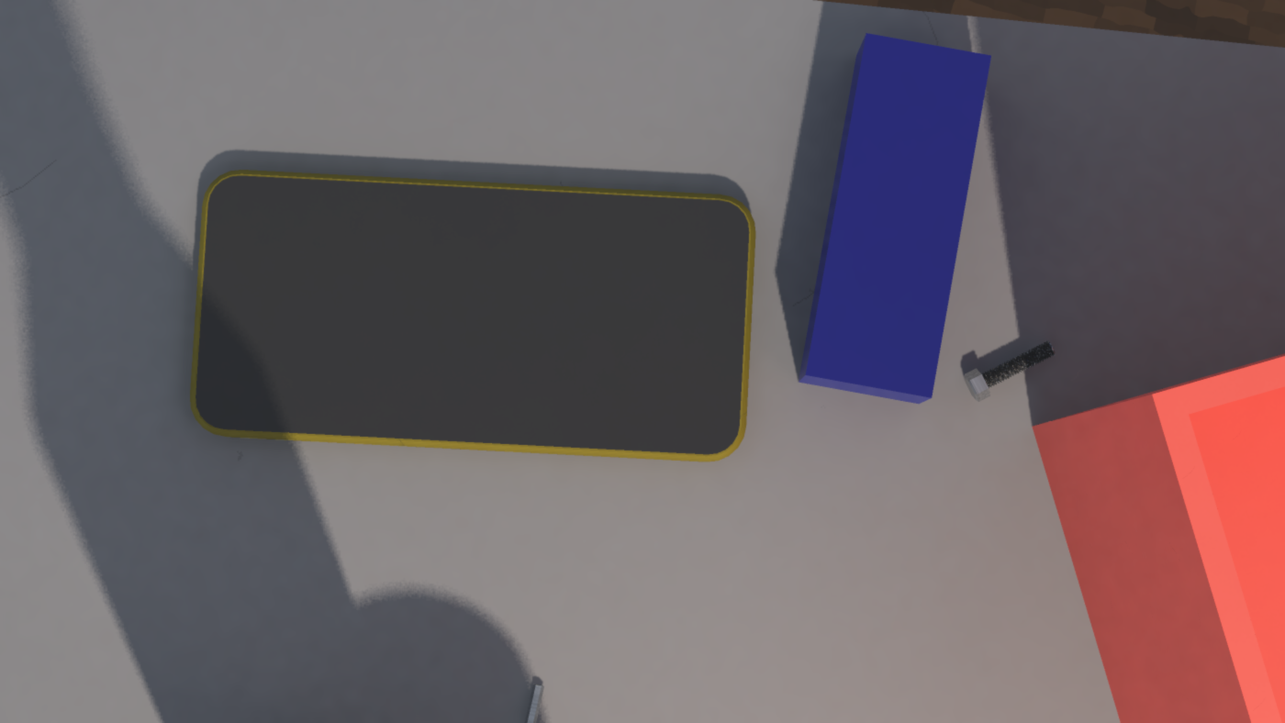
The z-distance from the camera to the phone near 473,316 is 709 millimeters.
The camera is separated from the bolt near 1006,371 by 711 millimeters.
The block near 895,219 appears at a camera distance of 687 millimeters.
